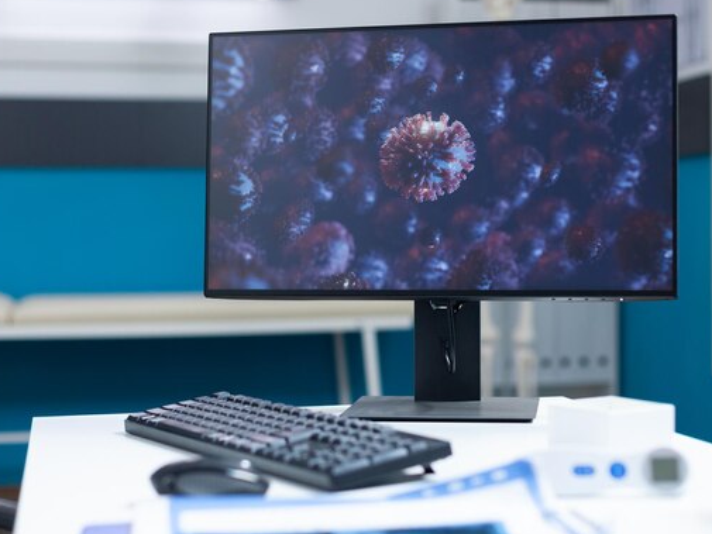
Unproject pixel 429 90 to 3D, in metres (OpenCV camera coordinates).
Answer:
(0.08, -0.20, 1.28)

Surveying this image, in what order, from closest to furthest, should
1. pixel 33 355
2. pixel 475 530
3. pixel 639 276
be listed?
pixel 475 530, pixel 639 276, pixel 33 355

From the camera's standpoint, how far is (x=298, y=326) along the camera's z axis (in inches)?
111

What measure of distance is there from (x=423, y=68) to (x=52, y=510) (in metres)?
0.70

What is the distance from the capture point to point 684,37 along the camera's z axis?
128 inches

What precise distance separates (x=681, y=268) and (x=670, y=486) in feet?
8.17

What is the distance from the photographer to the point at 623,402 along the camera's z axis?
0.94 metres

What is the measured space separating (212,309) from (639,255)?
1.73m

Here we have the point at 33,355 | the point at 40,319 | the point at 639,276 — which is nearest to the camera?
the point at 639,276

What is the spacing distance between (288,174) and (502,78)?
273mm

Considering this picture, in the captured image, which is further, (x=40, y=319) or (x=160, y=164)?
(x=160, y=164)

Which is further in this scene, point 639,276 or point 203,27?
point 203,27

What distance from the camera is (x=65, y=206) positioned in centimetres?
331

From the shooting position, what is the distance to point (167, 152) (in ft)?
11.0

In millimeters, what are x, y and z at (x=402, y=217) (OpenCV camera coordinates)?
(54, -57, 1287)

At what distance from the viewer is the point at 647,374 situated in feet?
11.4

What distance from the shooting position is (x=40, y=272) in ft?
10.9

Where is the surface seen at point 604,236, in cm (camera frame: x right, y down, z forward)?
(28, -3, 123)

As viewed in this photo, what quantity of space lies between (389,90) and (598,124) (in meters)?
0.24

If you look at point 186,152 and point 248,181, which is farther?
point 186,152

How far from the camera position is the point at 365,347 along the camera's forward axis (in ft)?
9.42

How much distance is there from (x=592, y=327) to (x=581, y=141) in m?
2.49

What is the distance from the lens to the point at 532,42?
1261 millimetres
